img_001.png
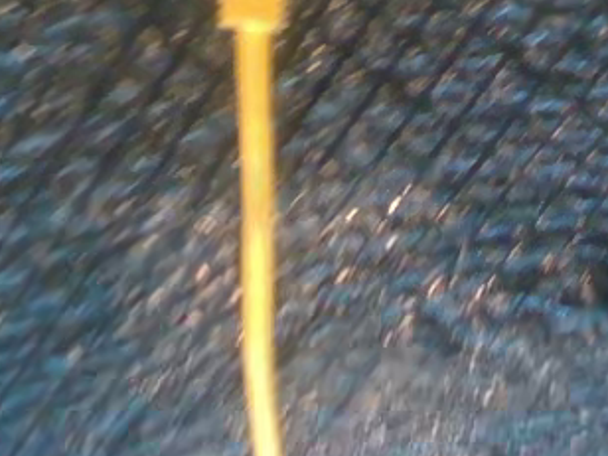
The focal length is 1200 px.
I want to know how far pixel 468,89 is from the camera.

About 23.2 centimetres from the camera.

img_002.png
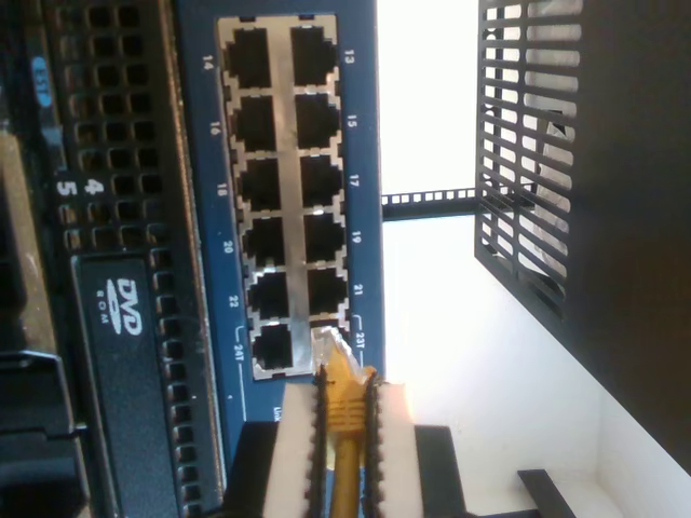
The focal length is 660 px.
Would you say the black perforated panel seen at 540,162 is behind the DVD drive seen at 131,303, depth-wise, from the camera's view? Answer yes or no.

yes

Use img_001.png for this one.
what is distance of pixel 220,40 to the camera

Its depth is about 22.4 centimetres.

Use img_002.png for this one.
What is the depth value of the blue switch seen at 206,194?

15.2 centimetres or so.

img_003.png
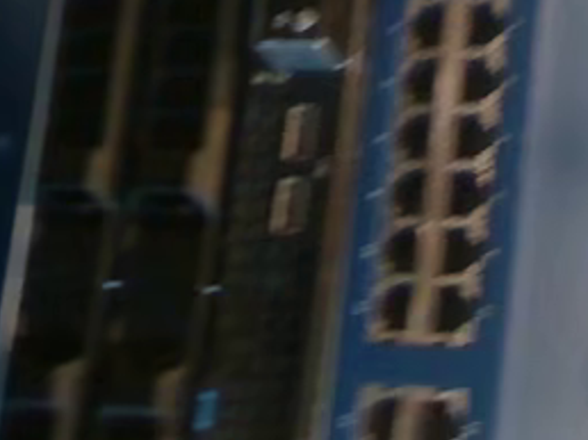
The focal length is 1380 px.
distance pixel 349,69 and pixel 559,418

Just about 11.5 centimetres.

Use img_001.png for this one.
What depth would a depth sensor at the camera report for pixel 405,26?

Pixel 405,26 sits about 22.6 centimetres away.

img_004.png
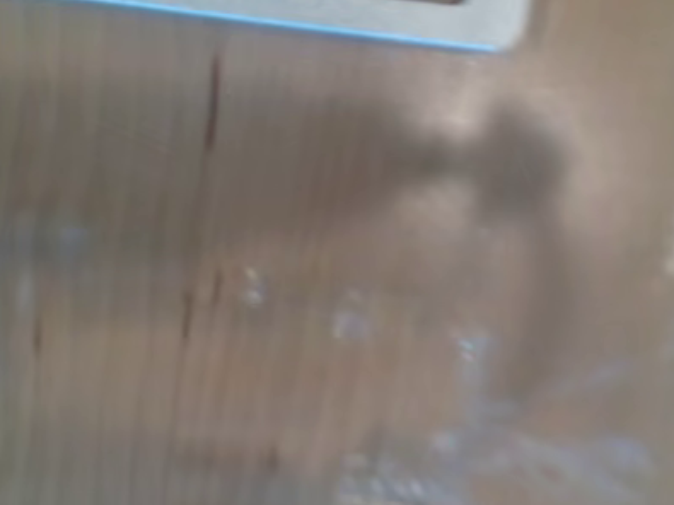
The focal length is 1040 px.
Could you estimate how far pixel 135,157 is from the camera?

About 19.2 centimetres from the camera.

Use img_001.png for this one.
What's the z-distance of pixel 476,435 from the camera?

26.1 centimetres or so.

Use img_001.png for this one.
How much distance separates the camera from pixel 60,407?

Its depth is about 24.8 centimetres.

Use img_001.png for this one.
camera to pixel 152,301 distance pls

About 24.2 centimetres.

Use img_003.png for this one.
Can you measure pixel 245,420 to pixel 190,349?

I get 2.3 centimetres.

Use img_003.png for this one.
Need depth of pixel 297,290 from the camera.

Roughly 33.9 centimetres.

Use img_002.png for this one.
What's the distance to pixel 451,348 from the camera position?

Roughly 250.7 centimetres from the viewpoint.

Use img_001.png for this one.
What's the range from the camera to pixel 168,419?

About 25.2 centimetres.

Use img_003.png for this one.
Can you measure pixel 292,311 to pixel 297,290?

0.5 centimetres

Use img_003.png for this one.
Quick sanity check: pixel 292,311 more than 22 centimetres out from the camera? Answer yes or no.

yes

